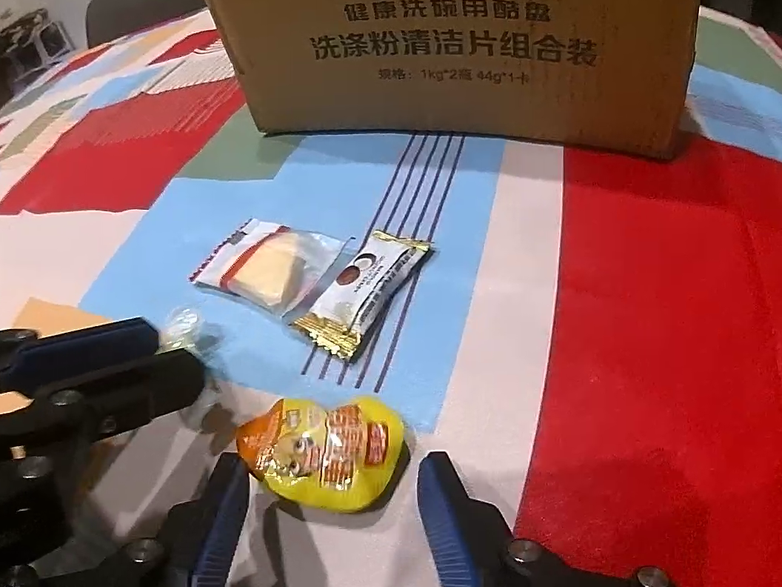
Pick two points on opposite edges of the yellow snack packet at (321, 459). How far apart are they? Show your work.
Actual size ≈ 2.9 cm
Edges: (320, 406), (322, 509)
Size in pixels = √((322 - 320)² + (509 - 406)²) = 103 px
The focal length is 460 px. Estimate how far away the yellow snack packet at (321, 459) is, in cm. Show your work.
Depth = focal length × actual size / size in pixels = 460 × 2.9 / 103 = 13.0 cm
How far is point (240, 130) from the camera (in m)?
0.270
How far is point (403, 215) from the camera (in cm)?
18.9
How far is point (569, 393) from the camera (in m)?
0.129
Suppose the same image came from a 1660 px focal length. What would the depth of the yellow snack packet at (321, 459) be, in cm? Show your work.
Depth = focal length × actual size / size in pixels = 1660 × 2.9 / 103 = 46.7 cm
